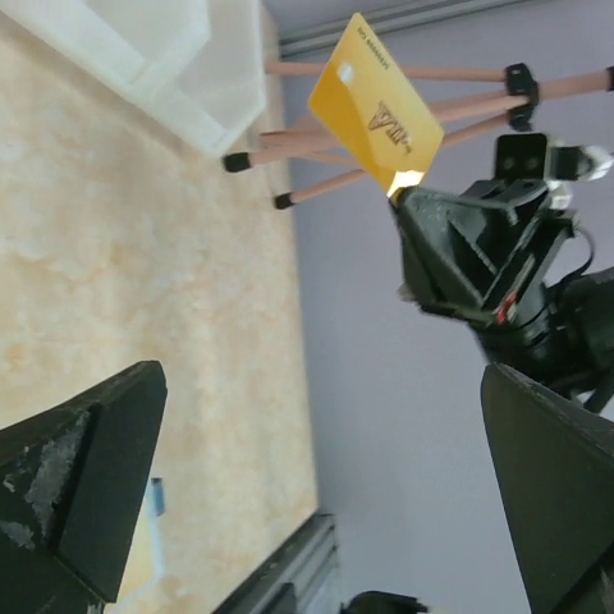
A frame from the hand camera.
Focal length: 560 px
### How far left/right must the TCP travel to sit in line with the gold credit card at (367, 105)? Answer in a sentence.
The arm's lateral step to align the jaws with the gold credit card at (367, 105) is 2.3 centimeters to the right.

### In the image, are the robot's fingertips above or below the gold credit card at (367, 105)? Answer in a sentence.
In the image, the robot's fingertips are below the gold credit card at (367, 105).

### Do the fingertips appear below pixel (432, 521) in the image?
No.

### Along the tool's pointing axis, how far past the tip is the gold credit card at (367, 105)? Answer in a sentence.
The gripper's remaining advance to be level with the gold credit card at (367, 105) is 15.9 centimeters.

